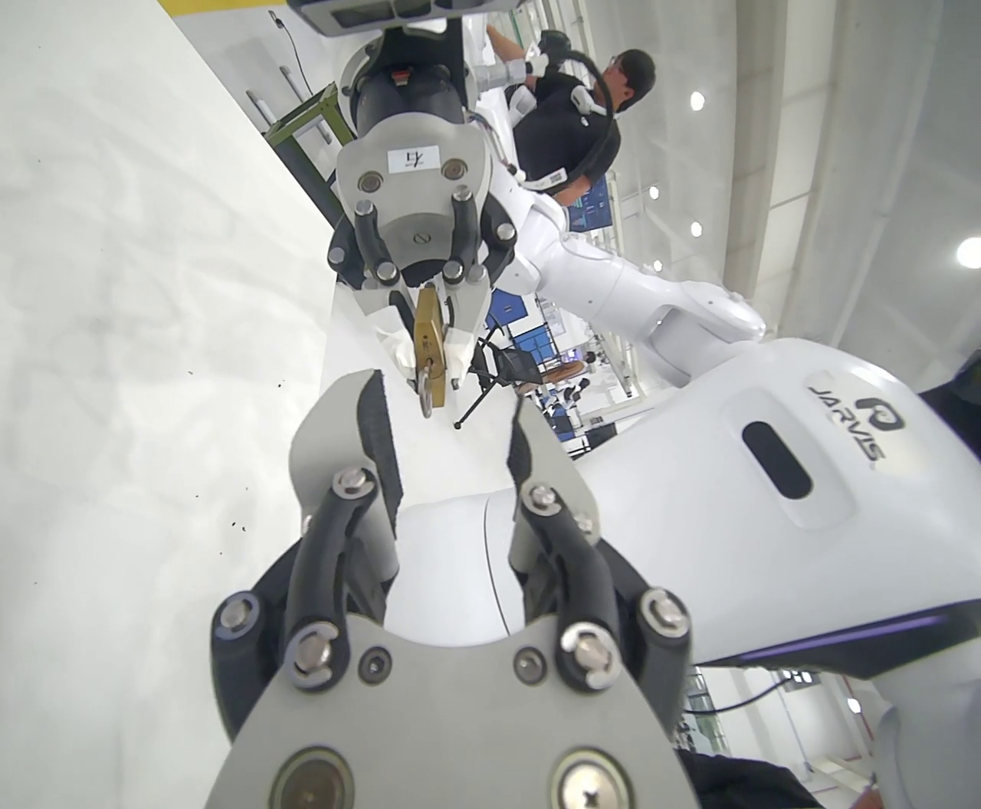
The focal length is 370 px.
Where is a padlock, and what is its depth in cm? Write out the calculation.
Position in the image: (431, 345)
Endpoints: (427, 288), (432, 409)
Apparent size = √((432 − 427)² + (409 − 288)²) = 121 px
Actual size ≈ 5.3 cm
Depth = focal length × actual size / apparent size = 370 × 5.3 / 121 = 16.2 cm
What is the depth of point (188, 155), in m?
0.356
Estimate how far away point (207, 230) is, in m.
0.353
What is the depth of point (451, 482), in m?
2.479
